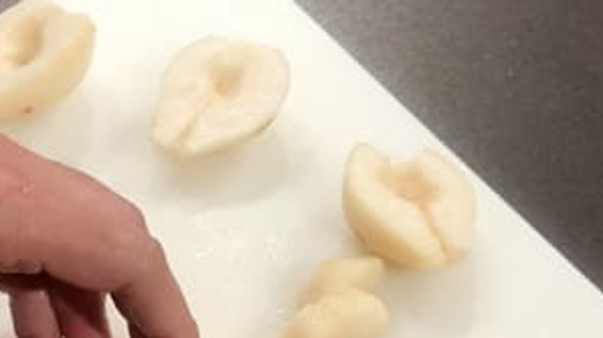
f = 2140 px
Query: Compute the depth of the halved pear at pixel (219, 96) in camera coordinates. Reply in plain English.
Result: Its depth is about 29.5 inches.
